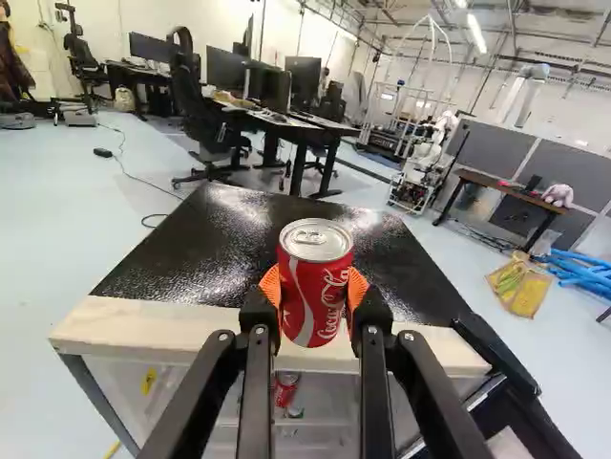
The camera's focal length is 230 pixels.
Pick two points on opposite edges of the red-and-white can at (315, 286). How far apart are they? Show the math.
Physical span ≈ 12.0 cm
Edge pixels: (315, 218), (315, 346)
Span in the image = 346 − 218 = 128 px
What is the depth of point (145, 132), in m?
3.356
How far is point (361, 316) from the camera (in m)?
0.134
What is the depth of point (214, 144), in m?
1.869
